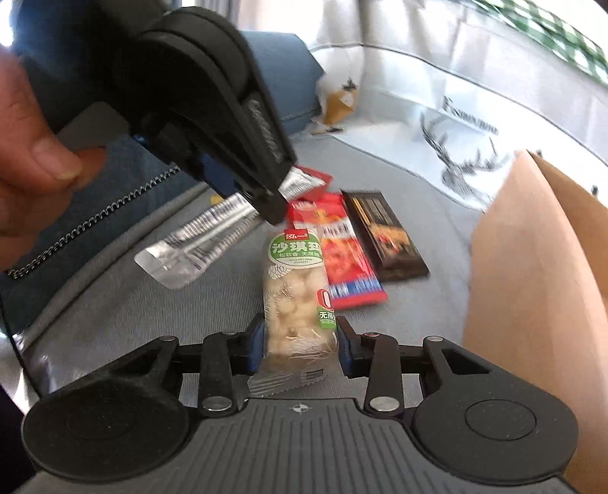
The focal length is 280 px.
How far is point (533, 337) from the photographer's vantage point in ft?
0.350

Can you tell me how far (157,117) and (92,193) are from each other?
0.133 metres

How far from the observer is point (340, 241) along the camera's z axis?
247 mm

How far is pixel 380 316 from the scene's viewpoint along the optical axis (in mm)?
210

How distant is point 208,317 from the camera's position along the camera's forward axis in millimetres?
187

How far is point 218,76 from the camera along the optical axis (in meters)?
0.063

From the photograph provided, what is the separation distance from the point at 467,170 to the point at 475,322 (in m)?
0.362

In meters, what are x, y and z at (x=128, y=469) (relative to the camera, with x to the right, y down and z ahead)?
(-0.031, 0.038, 0.032)

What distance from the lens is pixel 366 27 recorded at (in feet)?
1.337

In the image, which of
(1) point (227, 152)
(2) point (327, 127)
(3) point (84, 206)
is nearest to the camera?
(1) point (227, 152)

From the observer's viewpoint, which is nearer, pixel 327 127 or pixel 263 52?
pixel 263 52

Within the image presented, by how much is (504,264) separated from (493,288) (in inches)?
0.84

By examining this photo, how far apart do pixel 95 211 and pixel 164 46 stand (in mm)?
183

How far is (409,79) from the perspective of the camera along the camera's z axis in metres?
0.426

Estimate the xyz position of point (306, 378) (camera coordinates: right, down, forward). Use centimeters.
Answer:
(0.2, 5.9, 12.7)

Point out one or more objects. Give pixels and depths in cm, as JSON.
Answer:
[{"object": "pale rice-crisp bar", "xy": [296, 300], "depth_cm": 13.2}]

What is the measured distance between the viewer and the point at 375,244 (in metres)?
0.243

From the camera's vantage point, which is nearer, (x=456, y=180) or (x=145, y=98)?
(x=145, y=98)
